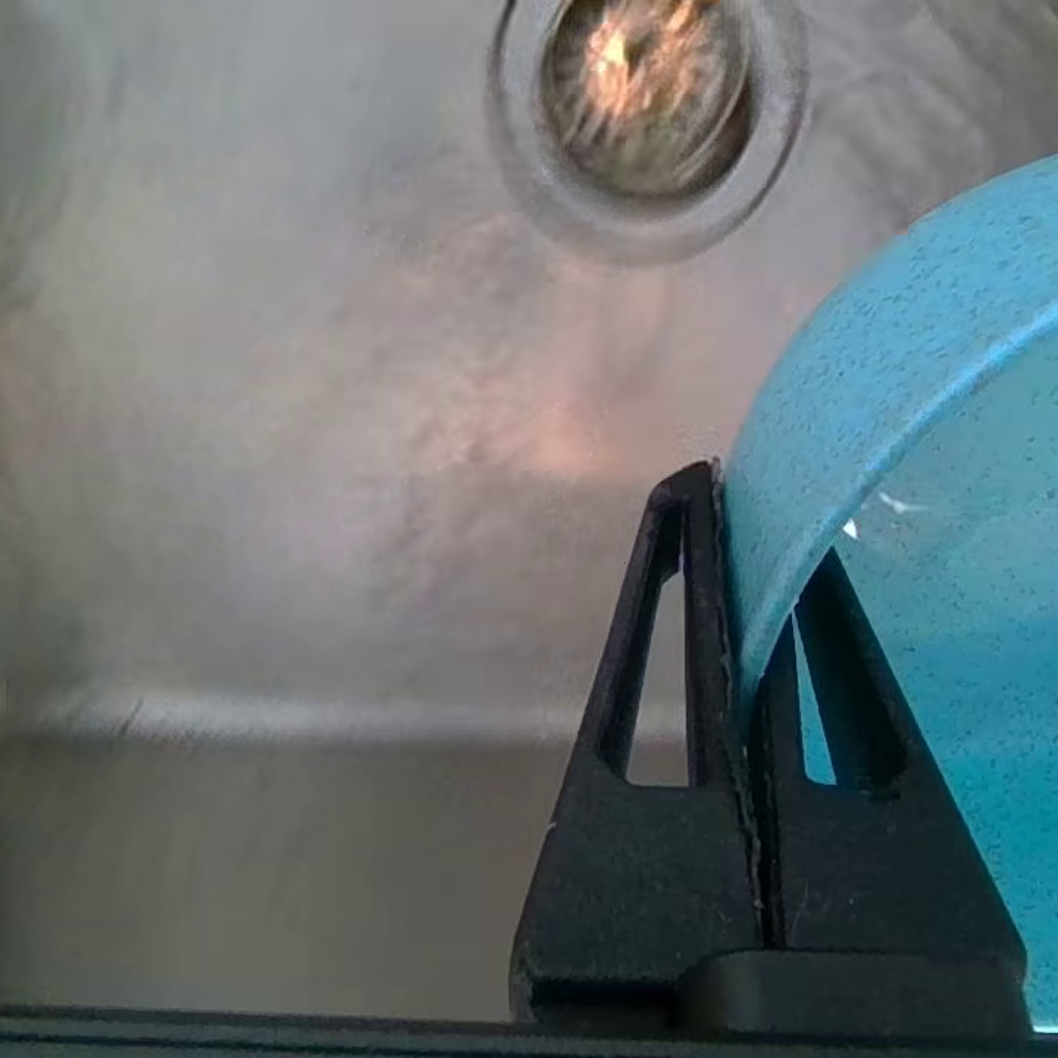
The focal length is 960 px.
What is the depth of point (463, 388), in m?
0.368
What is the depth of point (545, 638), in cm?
41.4
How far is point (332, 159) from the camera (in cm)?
32.6
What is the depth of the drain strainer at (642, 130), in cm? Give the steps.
Actual size ~ 11.3 cm
Endpoints: (495, 130), (794, 130)
Size in pixels = 794 - 495 = 299 px
Depth = focal length * actual size / size in pixels = 960 * 11.3 / 299 = 36.3 cm
